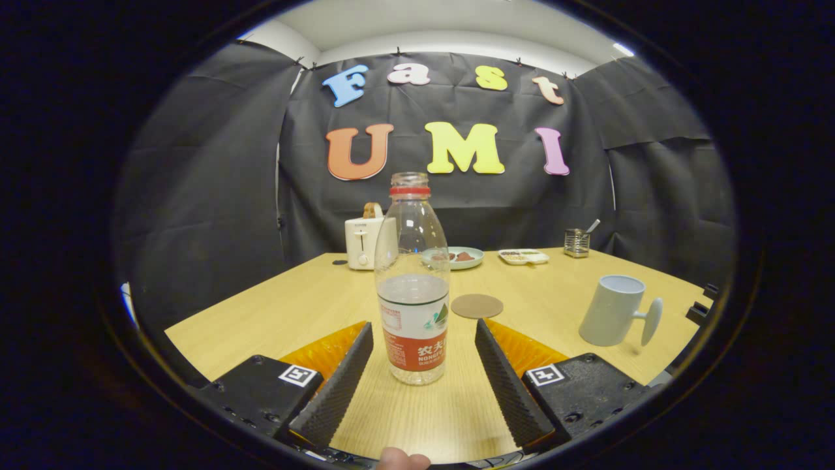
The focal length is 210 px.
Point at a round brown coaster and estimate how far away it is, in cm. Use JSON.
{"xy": [473, 305], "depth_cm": 38.4}
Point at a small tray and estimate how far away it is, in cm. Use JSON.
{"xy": [523, 255], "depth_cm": 68.1}
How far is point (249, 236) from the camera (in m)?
0.678
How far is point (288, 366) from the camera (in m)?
0.067
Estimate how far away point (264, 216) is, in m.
0.751
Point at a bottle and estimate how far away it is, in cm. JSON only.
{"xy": [409, 249], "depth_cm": 15.5}
